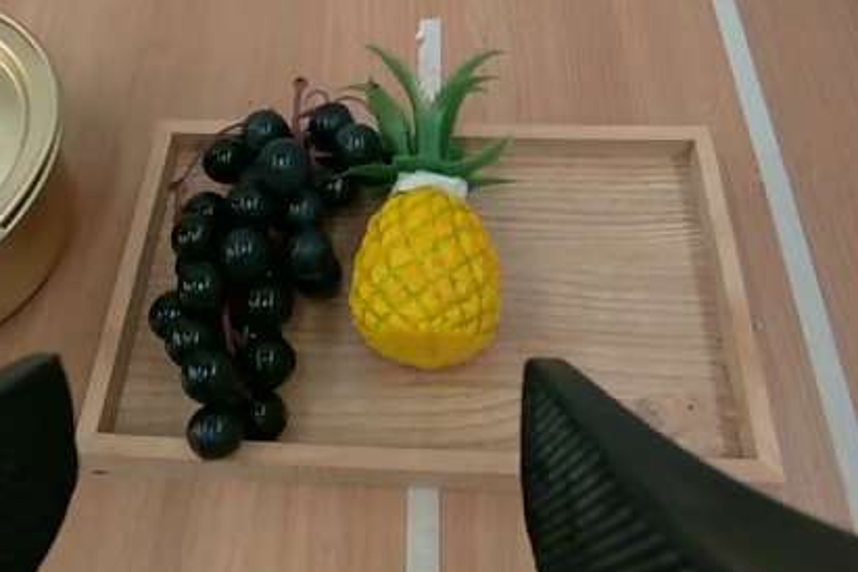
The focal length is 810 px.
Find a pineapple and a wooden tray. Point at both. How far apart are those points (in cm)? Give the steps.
Pineapple: pixel (426, 305), depth ≈ 28.6 cm
Wooden tray: pixel (612, 228), depth ≈ 36.3 cm
Gap across the image ≈ 9.0 cm
Depth gap = 36.3 - 28.6 = 7.7 cm
Distance = √(gap across the image² + depth gap²) = √(9.0² + 7.7²) = 11.8 cm
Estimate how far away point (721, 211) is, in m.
0.35
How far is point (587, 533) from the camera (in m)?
0.09
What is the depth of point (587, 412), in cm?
9.4
